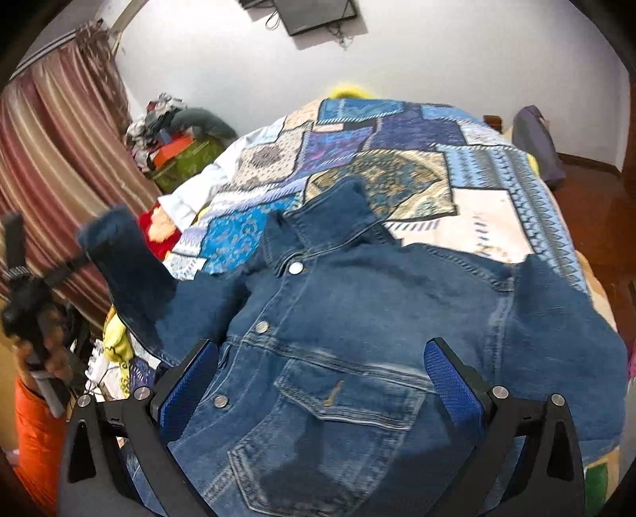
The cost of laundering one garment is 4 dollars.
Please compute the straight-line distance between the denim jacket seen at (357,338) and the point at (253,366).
It's about 117 mm.
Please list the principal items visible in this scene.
The view includes a denim jacket, a patchwork bed cover, a striped curtain, a pile of assorted items, black gripper jaws with blue pads, and a second black device near a person's hand.
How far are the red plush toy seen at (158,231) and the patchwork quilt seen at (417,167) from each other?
Straight line: 699 mm.
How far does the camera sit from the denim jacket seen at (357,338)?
It's roughly 221 mm from the lens.
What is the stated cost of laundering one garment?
The stated cost is 4 dollars.
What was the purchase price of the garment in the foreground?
The purchase price cannot be determined from the photo.
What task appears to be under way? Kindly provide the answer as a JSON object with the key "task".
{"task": "handling a denim jacket on a bed, possibly to fold or arrange it"}
